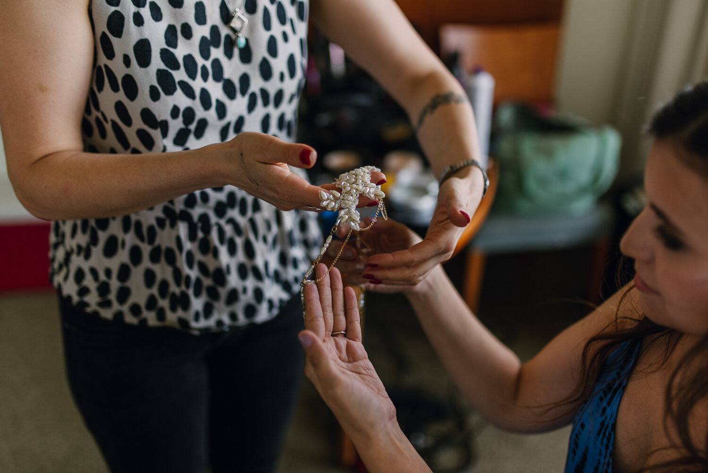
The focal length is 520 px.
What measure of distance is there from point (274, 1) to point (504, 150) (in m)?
1.37

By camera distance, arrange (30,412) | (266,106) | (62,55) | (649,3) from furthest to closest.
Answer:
(649,3)
(30,412)
(266,106)
(62,55)

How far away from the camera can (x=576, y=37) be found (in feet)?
8.79

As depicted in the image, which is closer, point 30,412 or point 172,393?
point 172,393

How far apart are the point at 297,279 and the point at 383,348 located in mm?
1347

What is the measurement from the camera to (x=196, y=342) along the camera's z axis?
94 centimetres

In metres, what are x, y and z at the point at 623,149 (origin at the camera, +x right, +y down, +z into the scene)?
(1.42, -0.46, 2.74)

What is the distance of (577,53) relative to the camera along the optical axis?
271 cm

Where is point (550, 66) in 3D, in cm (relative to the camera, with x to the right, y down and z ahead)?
(96, -83, 254)

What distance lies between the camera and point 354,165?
1.90 metres

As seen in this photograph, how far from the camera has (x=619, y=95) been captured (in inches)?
108

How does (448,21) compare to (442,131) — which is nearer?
(442,131)

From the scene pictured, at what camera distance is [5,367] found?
7.39ft

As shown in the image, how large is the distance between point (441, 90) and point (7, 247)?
236 cm

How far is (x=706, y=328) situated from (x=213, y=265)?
0.74 m

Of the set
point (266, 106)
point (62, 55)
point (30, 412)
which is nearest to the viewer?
point (62, 55)

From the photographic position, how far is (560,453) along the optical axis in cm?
183

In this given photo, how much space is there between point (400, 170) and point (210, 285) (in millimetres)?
1050

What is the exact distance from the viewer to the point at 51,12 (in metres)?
0.70

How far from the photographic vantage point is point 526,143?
1.97m

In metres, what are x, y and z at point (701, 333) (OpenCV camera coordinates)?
(0.44, 0.12, 0.66)

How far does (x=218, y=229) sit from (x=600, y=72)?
2.53m
